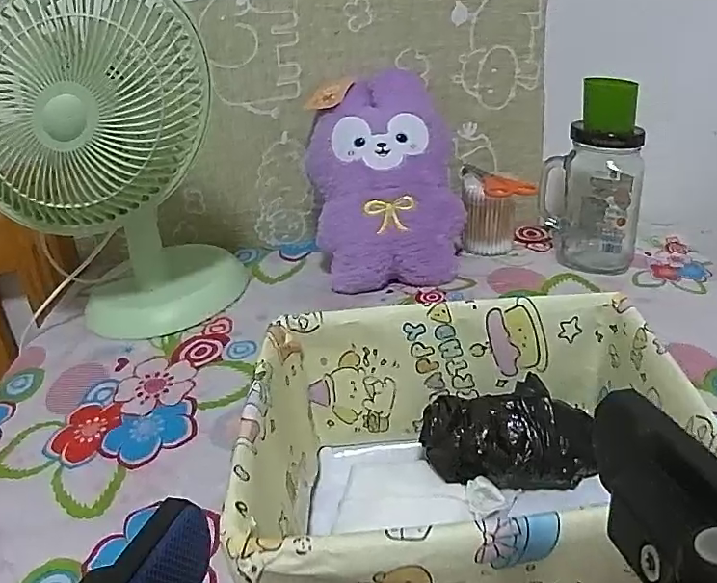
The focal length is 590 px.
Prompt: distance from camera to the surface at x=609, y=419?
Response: approx. 92 millimetres

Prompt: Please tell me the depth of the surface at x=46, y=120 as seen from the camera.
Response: approx. 379 millimetres

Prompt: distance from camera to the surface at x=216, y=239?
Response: approx. 680 millimetres

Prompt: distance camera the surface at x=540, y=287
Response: approx. 527 millimetres

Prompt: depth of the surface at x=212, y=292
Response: approx. 549 millimetres

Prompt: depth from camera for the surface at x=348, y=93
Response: approx. 575 millimetres

